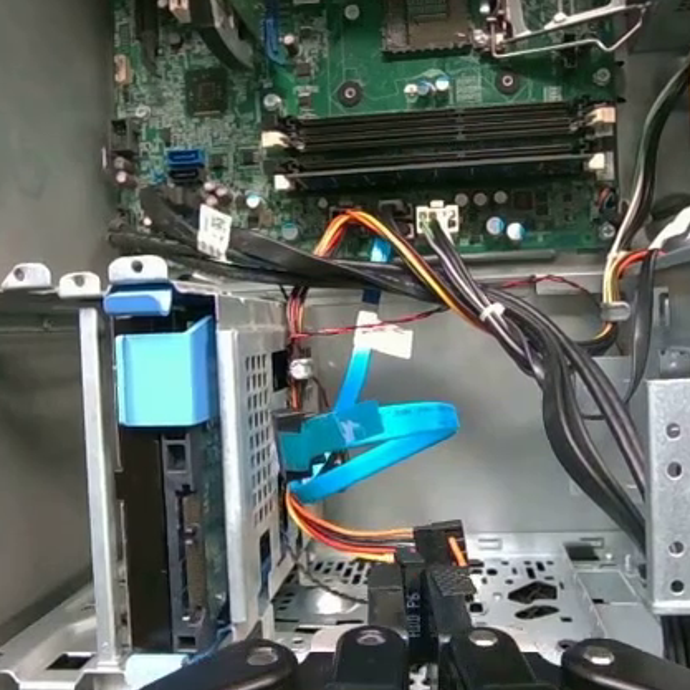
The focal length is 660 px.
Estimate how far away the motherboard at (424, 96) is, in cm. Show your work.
True size ≈ 24.1 cm
Edges: (118, 96), (614, 96)
Size in the image = 614 - 118 = 496 px
Distance = focal length · true size / size in the image = 660 · 24.1 / 496 = 32.1 cm
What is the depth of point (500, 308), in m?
0.258
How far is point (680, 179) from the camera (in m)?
0.308
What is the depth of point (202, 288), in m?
0.194
